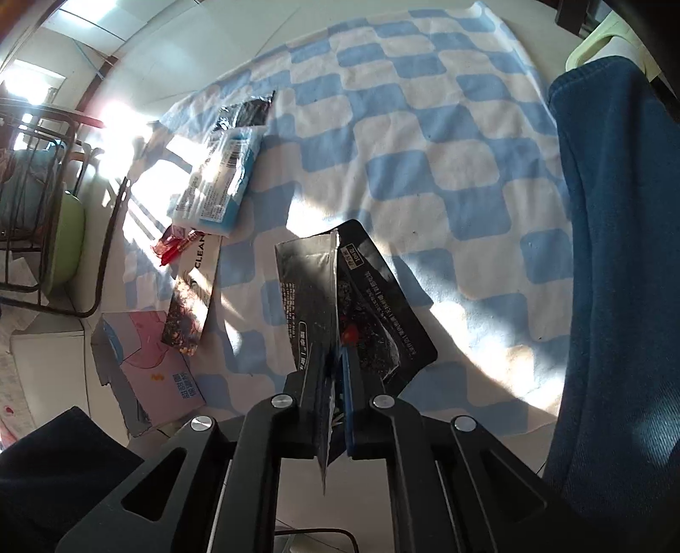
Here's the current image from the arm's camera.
Question: How much distance separates the camera from point (378,151)?
Answer: 228 mm

Question: Need to know the nearer one: point (434,323) or point (257,195).
Answer: Point (434,323)

Question: Which has the larger depth value, point (150,442) or point (269,432)?
Answer: Point (150,442)

Question: How far into the scene is point (214,391), counting from the camera?
Answer: 257 mm

Question: Quick one: depth of point (289,163)?
Answer: 244 mm

